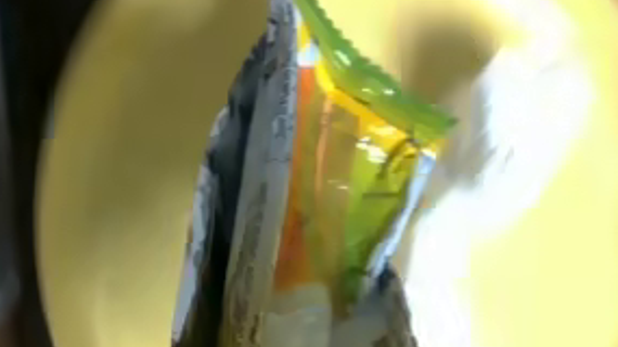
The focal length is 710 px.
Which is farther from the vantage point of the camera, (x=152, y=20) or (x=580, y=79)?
(x=580, y=79)

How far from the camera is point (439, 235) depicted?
0.673ft

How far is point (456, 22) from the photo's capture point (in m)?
0.21

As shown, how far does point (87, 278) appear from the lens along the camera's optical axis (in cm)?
15.6

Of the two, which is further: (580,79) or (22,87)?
(580,79)

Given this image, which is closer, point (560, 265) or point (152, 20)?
point (152, 20)

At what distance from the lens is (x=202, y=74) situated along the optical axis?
7.18 inches

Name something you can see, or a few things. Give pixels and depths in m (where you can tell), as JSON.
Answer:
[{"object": "snack wrapper", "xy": [319, 274]}, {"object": "pale yellow plate", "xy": [584, 187], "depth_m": 0.222}]

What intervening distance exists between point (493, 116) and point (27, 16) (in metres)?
0.13

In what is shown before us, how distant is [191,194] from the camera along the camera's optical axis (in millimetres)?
178

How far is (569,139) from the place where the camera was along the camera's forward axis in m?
0.22

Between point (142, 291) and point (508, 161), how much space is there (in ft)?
0.37

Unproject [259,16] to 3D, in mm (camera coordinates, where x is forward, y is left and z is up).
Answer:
(192, 14, 41)

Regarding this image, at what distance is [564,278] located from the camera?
0.22 meters

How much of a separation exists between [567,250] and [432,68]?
67 millimetres

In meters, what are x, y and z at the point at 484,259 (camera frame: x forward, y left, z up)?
(0.209, -0.049, -0.025)

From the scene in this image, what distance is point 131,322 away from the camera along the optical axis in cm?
16.3

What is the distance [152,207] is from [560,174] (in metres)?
0.12
